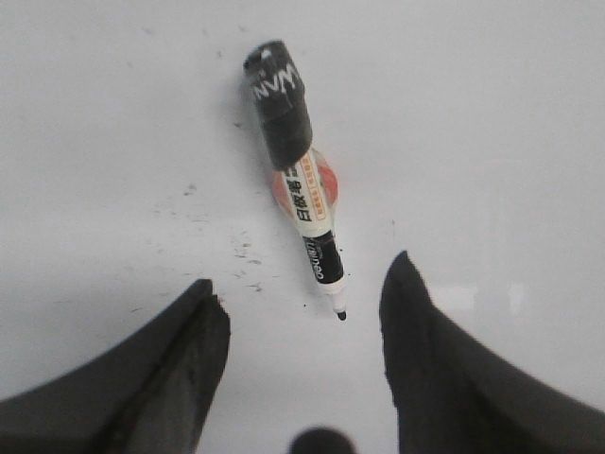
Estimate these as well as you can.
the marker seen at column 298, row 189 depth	0.193 metres
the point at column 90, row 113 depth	0.205 metres
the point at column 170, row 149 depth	0.213 metres
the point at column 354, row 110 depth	0.203 metres
